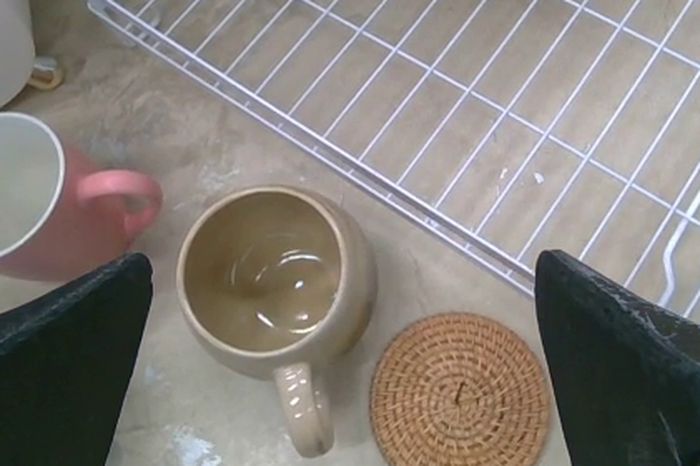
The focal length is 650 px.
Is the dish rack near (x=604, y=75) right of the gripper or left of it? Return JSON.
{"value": "right"}
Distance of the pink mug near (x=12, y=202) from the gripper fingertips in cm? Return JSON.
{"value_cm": 31.4}
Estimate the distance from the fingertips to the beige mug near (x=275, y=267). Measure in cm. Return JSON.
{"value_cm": 24.0}
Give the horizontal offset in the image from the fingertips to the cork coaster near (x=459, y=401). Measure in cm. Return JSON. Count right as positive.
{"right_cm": 5.4}
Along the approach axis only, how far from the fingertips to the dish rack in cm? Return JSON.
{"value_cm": 24.1}
